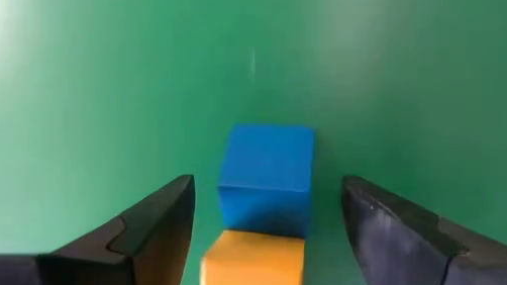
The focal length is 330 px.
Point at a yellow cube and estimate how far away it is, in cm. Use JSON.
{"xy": [254, 272], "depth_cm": 9.4}
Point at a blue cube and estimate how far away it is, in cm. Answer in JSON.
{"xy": [267, 177], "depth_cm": 10.5}
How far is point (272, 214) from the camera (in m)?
0.107
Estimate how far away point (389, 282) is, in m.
0.079
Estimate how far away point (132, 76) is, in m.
0.136
